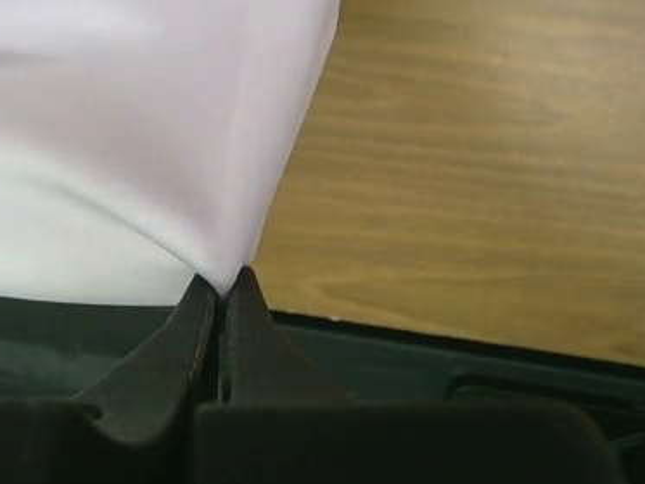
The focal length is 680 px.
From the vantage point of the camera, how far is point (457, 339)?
0.327m

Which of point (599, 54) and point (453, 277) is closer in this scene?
point (599, 54)

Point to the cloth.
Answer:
(42, 89)

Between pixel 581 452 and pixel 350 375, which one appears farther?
pixel 350 375

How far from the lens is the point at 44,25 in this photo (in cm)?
24.7

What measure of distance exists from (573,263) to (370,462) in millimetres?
285

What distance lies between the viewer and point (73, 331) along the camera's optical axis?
34.3 cm

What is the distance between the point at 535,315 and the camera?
1.032 feet

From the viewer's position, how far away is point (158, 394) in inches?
3.20

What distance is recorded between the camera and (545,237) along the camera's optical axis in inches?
11.55

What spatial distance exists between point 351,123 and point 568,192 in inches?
3.58

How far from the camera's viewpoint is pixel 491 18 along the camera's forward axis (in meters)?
0.248

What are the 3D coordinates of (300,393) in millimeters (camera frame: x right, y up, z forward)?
(-3, -18, 83)

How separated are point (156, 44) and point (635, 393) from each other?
0.868ft

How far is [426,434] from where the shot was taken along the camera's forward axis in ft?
0.112

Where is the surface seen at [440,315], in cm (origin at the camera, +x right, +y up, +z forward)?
(5.3, -3.3, 32.0)

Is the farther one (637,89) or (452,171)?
(452,171)

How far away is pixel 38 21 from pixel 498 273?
0.713 feet
